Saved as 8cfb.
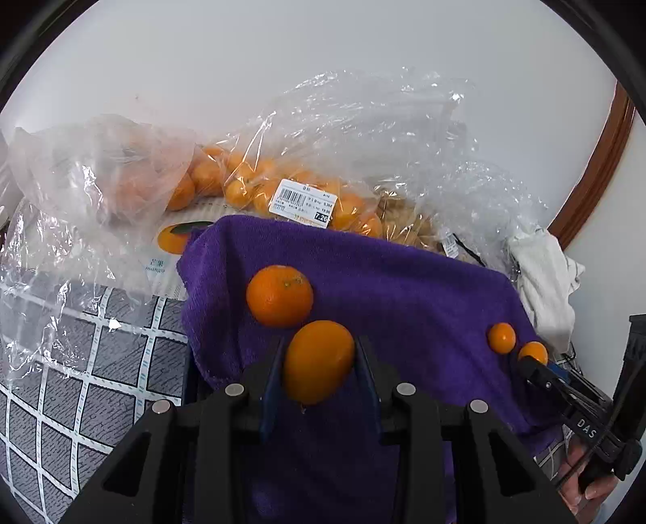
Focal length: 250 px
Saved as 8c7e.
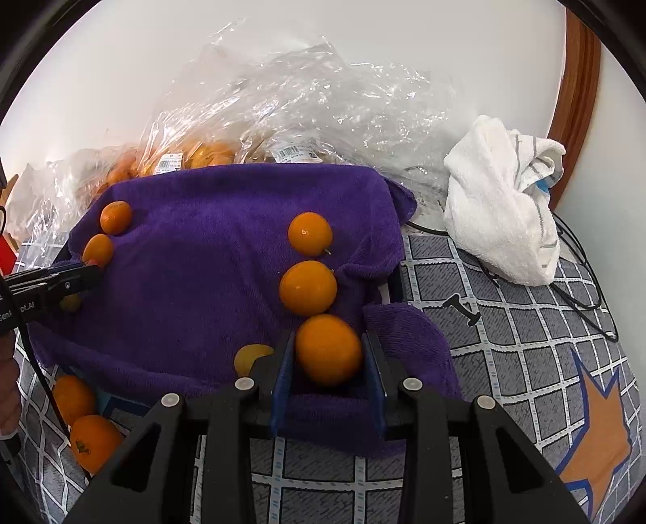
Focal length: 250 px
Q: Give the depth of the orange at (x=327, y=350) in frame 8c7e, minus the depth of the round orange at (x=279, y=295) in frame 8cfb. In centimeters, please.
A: -3.1 centimetres
